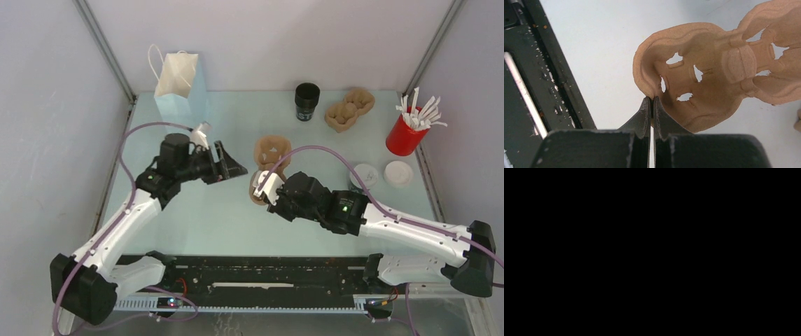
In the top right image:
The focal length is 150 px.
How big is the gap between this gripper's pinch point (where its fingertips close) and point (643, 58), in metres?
0.042

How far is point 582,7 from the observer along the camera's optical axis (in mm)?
313

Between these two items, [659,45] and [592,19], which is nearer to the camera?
[659,45]

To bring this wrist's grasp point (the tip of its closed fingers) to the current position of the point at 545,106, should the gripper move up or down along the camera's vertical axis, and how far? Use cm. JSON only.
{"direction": "down", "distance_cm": 2.6}

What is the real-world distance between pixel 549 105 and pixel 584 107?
0.064 metres

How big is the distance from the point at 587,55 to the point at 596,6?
0.354ft

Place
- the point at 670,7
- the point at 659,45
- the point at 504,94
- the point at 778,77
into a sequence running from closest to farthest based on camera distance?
the point at 659,45 < the point at 778,77 < the point at 504,94 < the point at 670,7

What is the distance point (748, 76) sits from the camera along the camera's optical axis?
0.151 metres

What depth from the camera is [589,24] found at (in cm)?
31.4

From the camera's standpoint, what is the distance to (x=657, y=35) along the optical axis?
0.466 feet

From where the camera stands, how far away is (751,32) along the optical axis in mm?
163

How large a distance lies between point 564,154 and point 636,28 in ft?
1.105

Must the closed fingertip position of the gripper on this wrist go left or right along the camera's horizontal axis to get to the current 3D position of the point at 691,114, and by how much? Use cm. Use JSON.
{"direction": "right", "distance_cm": 4.2}

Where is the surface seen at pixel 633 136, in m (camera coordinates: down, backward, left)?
(0.013, -0.037, 0.005)

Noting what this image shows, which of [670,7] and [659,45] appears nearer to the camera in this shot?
[659,45]

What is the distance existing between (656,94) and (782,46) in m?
0.166

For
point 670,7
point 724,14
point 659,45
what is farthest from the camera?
point 724,14

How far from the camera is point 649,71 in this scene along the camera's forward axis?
153 mm

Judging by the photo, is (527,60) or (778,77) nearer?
(778,77)

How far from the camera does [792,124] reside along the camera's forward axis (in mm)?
426

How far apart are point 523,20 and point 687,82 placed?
32.8cm

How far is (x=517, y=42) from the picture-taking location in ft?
0.923

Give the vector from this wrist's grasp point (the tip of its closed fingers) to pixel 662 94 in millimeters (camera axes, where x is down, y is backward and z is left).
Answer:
(-5, -13, -11)

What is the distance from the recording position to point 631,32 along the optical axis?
334 mm

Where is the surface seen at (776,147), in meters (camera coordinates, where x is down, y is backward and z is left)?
(0.173, -0.409, -0.335)

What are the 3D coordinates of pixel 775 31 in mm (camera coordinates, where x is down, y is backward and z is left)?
(-62, -177, -144)

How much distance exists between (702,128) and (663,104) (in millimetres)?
46
